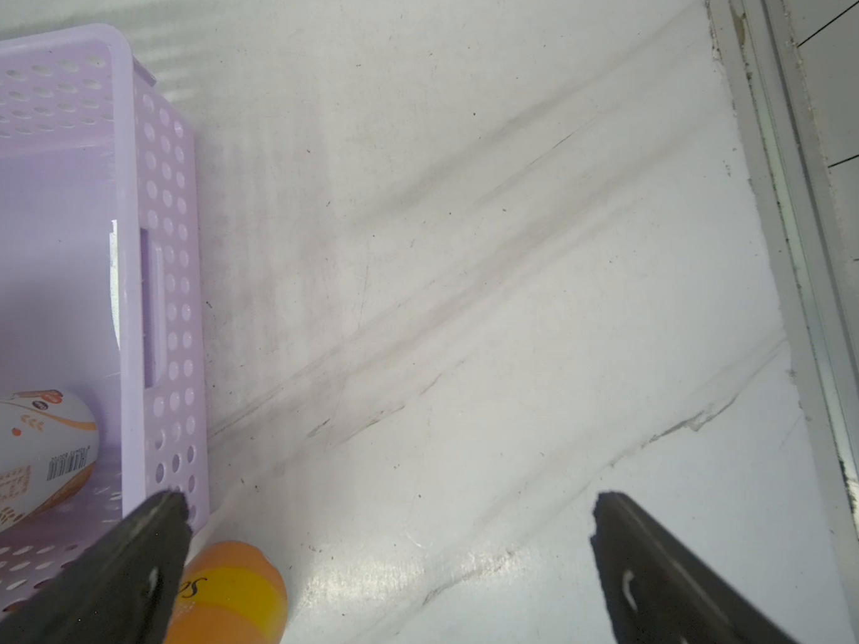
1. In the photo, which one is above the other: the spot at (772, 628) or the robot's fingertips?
the robot's fingertips
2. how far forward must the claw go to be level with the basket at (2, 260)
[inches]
7.5 in
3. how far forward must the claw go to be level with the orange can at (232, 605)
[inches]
2.0 in
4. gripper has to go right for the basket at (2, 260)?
no
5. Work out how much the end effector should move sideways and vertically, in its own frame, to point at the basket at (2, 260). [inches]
left: 10.3 in and down: 1.2 in
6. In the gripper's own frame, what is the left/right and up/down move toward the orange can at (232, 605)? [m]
left: 0.076 m and down: 0.133 m
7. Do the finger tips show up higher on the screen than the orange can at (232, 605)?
yes
